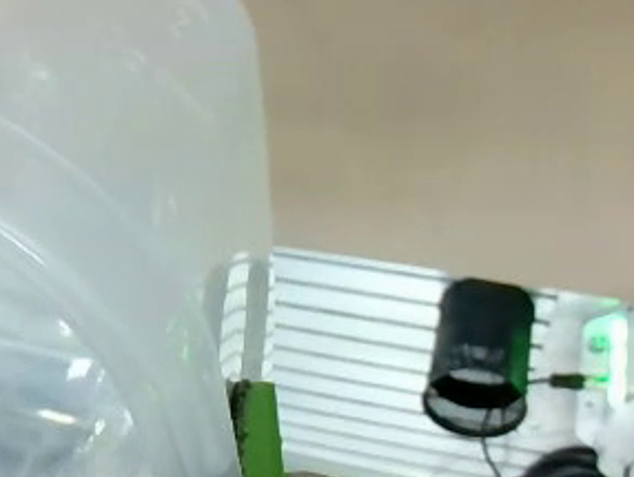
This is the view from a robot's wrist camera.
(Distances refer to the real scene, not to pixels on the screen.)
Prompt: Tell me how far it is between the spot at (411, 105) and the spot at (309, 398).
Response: 0.47 metres.

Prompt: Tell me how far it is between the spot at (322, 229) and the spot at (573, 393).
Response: 0.35 metres.

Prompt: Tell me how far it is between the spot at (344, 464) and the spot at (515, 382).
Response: 0.33 metres.

